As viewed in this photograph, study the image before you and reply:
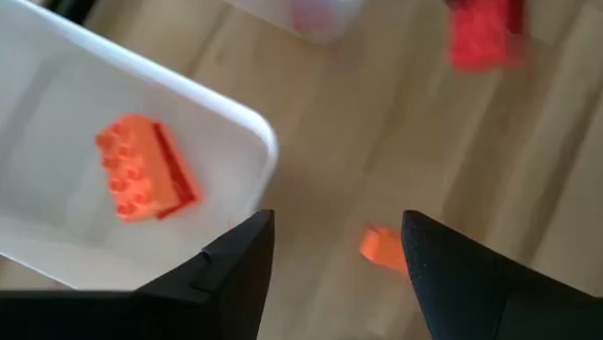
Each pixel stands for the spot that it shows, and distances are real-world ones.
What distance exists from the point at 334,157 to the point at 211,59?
0.122 m

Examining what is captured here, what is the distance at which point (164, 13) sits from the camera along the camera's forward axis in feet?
0.872

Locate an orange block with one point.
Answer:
(143, 170)

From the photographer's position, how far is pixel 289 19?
256 mm

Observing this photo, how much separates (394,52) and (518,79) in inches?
4.20

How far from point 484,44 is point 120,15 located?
0.263 meters

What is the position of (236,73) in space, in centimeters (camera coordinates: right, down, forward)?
(-5.0, -7.6, 26.4)

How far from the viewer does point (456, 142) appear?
10.42 inches

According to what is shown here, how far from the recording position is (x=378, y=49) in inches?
10.55

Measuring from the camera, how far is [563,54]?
0.892 ft

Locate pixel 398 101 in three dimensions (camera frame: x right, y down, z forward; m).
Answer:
(0.078, -0.055, 0.266)

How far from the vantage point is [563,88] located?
0.270m

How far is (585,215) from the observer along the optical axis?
264 millimetres

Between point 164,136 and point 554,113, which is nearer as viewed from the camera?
point 164,136

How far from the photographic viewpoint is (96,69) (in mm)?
258

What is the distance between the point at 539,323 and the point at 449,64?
0.843 ft

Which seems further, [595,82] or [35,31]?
[595,82]

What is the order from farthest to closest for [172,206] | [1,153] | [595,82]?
1. [595,82]
2. [1,153]
3. [172,206]
